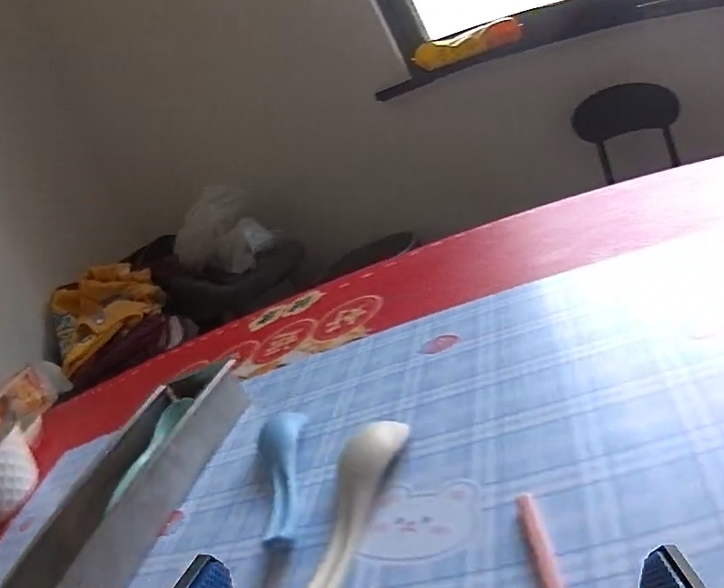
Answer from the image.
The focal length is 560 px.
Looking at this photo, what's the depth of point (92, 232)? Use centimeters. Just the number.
135.0

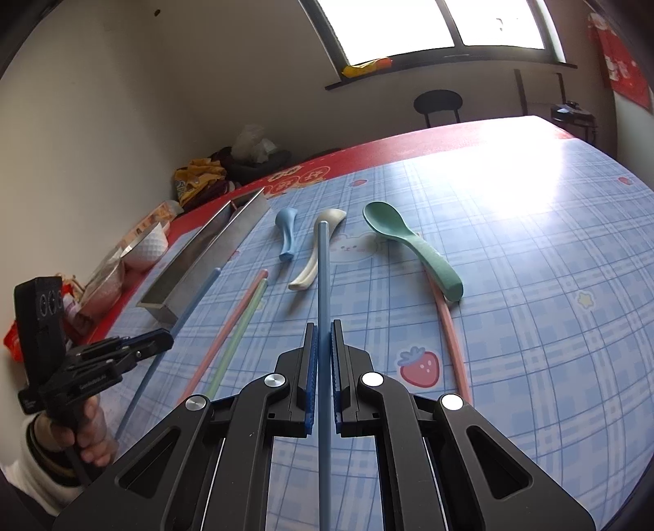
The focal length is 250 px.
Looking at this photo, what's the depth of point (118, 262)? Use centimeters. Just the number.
48.4

